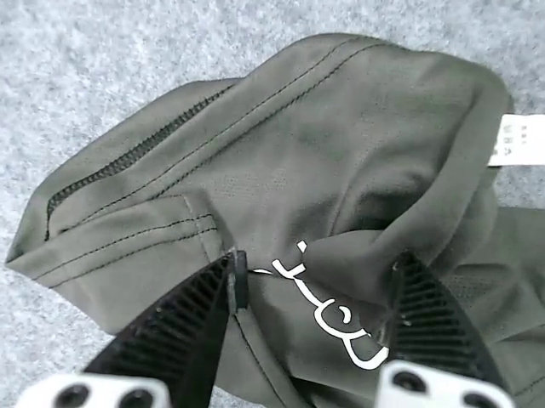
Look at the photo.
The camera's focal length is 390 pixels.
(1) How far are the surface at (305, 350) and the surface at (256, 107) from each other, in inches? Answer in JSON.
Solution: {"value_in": 4}
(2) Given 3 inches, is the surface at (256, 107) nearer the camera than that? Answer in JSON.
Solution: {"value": false}
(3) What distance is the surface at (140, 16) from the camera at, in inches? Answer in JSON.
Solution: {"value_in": 6}
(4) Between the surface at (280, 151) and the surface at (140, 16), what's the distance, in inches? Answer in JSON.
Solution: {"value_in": 3}
